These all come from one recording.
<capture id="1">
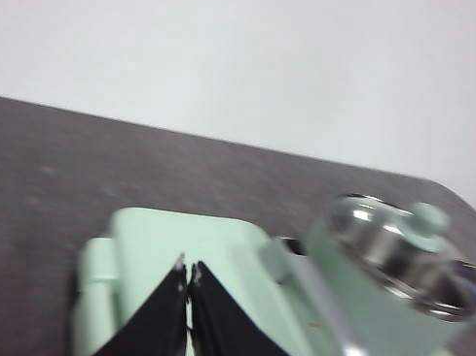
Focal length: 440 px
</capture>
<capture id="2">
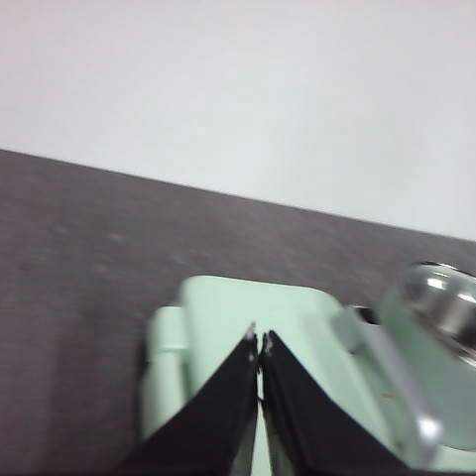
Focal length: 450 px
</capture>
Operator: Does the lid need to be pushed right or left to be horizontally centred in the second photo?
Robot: Left
